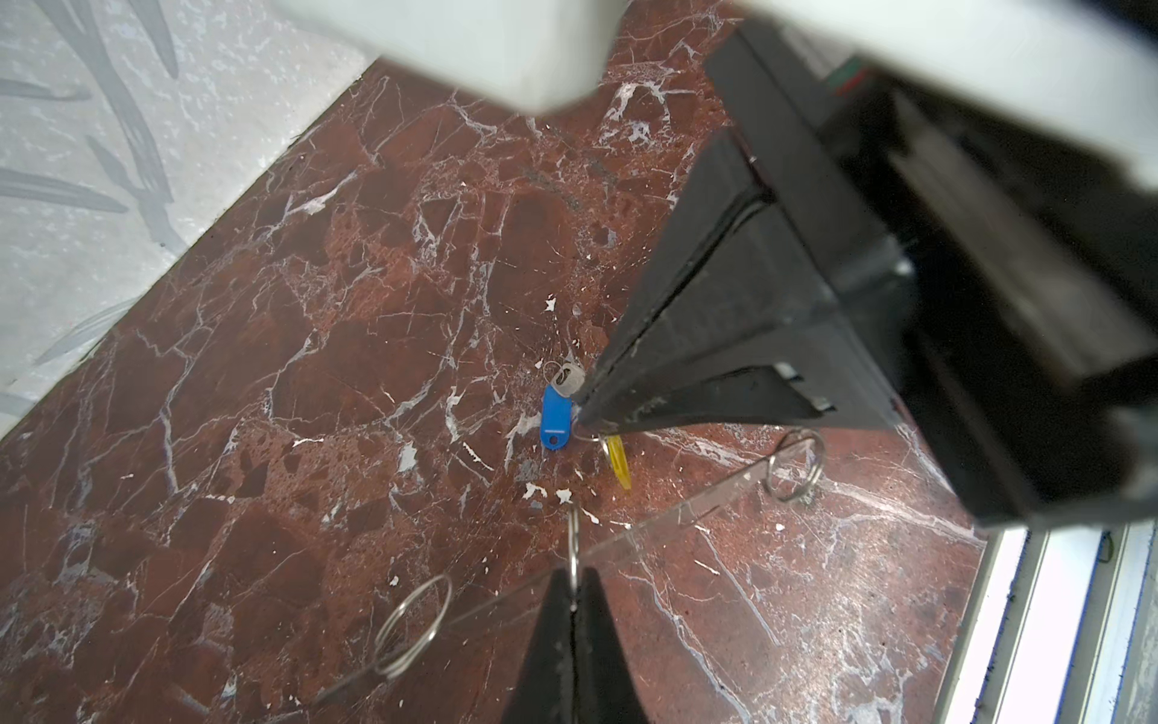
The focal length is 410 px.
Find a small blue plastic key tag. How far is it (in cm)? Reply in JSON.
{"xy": [556, 405], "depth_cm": 29.9}
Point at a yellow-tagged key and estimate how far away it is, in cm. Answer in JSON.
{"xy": [625, 478], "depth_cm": 26.9}
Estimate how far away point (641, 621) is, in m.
0.244
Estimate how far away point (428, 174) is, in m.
0.418
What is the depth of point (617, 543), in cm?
26.2
